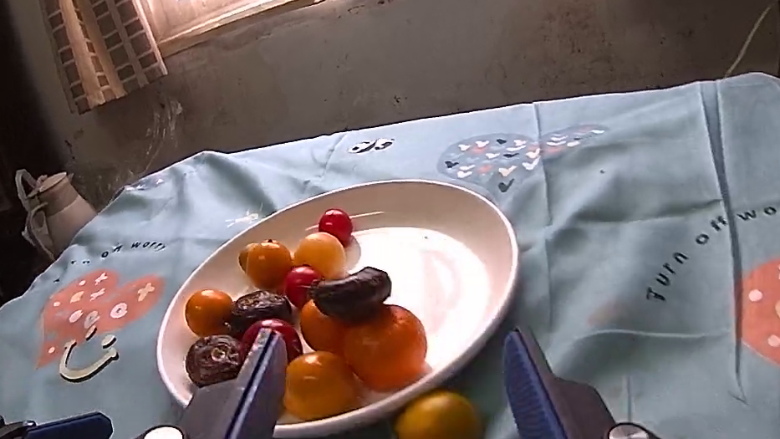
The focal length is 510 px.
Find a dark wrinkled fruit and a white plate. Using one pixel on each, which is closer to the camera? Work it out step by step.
Dark wrinkled fruit: pixel (352, 299), depth ≈ 26.7 cm
White plate: pixel (445, 247), depth ≈ 38.2 cm
Compare the depths: 26.7 < 38.2
Closer to the camera: dark wrinkled fruit
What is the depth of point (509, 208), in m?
0.392
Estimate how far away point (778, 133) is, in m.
0.368
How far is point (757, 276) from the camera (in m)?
0.255
